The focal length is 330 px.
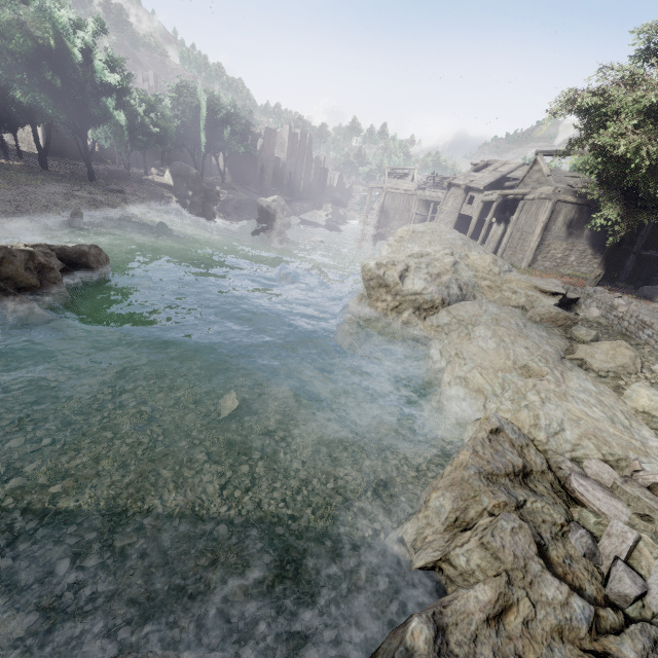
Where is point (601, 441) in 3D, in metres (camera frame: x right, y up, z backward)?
(5.05, -2.08, -6.08)

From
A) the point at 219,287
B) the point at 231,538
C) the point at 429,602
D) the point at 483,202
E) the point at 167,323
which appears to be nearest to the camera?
the point at 429,602

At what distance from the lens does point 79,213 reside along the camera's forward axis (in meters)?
18.5

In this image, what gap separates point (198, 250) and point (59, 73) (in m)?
16.1

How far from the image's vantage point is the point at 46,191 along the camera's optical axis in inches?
822

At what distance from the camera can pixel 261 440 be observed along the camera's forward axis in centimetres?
723

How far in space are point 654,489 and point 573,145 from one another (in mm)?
19439

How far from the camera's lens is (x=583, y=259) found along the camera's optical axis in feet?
76.7

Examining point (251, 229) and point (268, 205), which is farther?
point (268, 205)

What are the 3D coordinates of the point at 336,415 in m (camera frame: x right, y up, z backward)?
(0.22, -2.45, -9.28)

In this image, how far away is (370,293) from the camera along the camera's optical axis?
1354 centimetres

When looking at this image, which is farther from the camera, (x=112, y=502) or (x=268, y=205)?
(x=268, y=205)

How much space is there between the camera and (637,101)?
13.4m

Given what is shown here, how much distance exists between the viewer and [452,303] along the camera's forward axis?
43.0ft

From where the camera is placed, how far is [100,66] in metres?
22.1

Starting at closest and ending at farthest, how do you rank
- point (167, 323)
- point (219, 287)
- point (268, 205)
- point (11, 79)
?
point (167, 323) → point (219, 287) → point (11, 79) → point (268, 205)

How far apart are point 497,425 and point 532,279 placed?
1166 centimetres

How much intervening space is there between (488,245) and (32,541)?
36254mm

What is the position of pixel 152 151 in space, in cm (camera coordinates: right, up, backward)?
(-2869, 2886, -5353)

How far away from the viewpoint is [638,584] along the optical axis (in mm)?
4242

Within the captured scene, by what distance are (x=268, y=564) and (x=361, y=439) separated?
138 inches

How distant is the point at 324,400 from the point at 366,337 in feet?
10.6

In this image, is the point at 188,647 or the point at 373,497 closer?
the point at 188,647
